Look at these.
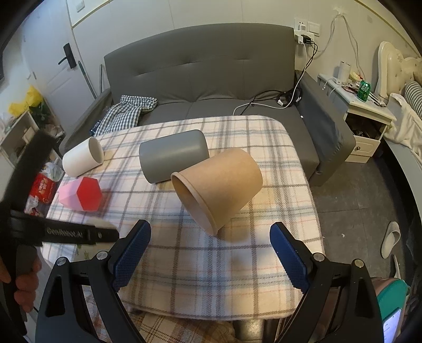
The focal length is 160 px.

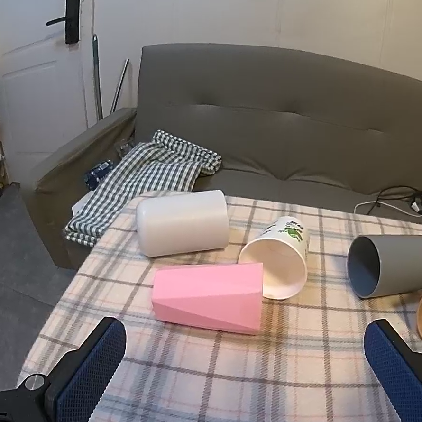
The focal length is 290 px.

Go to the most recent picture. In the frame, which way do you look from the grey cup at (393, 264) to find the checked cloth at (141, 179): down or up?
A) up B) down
A) up

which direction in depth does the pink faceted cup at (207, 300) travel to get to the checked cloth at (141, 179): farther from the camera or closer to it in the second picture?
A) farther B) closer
A) farther

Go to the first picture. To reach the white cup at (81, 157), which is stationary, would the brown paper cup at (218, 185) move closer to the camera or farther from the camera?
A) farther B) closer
A) farther

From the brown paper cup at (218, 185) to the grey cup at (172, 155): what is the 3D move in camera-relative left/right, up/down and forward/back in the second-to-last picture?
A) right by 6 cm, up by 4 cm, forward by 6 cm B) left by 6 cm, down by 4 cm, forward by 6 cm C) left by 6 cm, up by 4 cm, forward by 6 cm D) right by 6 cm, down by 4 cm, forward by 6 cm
C) left by 6 cm, up by 4 cm, forward by 6 cm

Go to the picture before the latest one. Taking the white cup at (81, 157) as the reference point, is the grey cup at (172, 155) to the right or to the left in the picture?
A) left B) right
B) right

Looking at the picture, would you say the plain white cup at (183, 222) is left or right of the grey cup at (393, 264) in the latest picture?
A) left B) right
A) left

